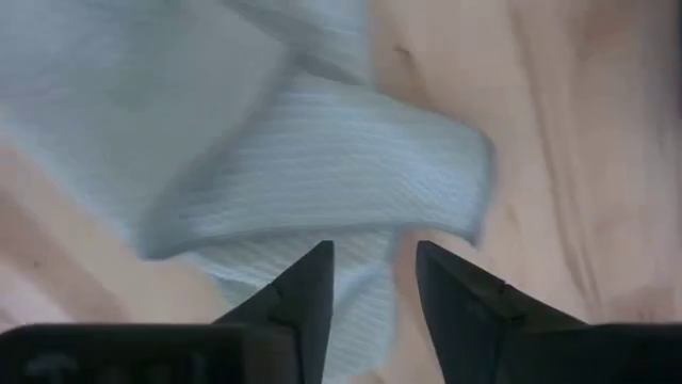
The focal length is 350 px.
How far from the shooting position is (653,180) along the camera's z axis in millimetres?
205

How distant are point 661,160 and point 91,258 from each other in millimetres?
357

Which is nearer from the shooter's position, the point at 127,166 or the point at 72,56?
the point at 72,56

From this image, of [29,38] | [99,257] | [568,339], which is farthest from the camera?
[99,257]

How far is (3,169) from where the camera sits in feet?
0.646

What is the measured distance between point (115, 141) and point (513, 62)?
0.714 feet

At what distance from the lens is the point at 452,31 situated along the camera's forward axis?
0.170 m

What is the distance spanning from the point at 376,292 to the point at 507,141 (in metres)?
0.127

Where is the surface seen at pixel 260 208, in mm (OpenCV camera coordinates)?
(-49, 8, 209)

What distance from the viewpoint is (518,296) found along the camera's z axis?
70 mm

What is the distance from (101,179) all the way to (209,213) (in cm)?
6.2

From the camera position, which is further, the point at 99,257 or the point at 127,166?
the point at 99,257

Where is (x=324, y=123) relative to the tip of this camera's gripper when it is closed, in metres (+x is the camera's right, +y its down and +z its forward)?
(-0.020, -0.057, 0.079)

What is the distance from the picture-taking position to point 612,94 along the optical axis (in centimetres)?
18.4

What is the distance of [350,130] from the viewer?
7.49 inches

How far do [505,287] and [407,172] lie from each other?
5.19 inches

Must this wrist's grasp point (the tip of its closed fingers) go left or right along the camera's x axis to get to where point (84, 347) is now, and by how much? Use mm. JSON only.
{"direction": "left", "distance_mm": 37}

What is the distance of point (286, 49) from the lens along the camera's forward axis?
17.3 cm

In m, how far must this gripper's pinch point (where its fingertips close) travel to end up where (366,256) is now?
0.117

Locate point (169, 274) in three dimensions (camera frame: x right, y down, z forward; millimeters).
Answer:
(-115, 53, 230)

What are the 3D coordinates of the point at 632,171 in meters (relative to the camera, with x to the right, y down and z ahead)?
(0.172, -0.014, 0.203)

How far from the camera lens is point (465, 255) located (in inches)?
8.88

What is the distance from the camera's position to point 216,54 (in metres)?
0.173

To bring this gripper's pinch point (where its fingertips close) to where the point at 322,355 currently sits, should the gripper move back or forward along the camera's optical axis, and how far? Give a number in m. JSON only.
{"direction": "back", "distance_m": 0.026}

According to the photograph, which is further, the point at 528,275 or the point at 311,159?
the point at 528,275

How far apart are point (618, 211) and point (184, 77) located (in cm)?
26.6

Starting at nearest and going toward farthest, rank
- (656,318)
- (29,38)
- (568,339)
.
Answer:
(568,339)
(29,38)
(656,318)
